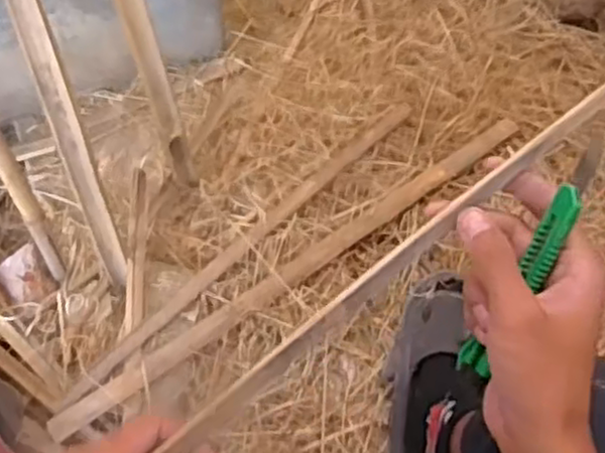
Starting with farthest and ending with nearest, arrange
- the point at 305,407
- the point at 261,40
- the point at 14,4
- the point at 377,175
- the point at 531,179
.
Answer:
the point at 261,40, the point at 377,175, the point at 305,407, the point at 14,4, the point at 531,179

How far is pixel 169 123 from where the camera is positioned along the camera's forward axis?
956 millimetres

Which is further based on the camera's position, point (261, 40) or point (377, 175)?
point (261, 40)

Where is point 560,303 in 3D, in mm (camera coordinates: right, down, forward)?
(142, 42, 407)

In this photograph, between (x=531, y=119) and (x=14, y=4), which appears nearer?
(x=14, y=4)

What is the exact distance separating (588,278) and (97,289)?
29.43 inches

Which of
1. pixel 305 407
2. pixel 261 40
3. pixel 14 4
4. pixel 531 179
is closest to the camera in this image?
pixel 531 179

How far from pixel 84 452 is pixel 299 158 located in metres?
0.720

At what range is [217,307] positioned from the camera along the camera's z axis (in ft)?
3.141

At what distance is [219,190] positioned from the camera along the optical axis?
1.048 metres

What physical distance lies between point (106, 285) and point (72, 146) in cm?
25.7

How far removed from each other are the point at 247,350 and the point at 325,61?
19.44 inches

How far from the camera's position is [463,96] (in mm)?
1140

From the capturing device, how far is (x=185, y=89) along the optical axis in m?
1.136

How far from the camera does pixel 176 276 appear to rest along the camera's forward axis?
96.4cm

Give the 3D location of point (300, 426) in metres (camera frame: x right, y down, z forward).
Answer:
(-0.003, 0.259, 0.937)

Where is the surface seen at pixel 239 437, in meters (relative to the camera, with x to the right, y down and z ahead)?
(-0.081, 0.267, 0.912)

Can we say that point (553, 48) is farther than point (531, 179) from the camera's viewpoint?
Yes

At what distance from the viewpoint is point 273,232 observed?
3.303ft

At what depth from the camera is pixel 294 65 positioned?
3.791ft

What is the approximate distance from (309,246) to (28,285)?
15.77 inches

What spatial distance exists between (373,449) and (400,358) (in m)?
0.124

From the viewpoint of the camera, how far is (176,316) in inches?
37.29
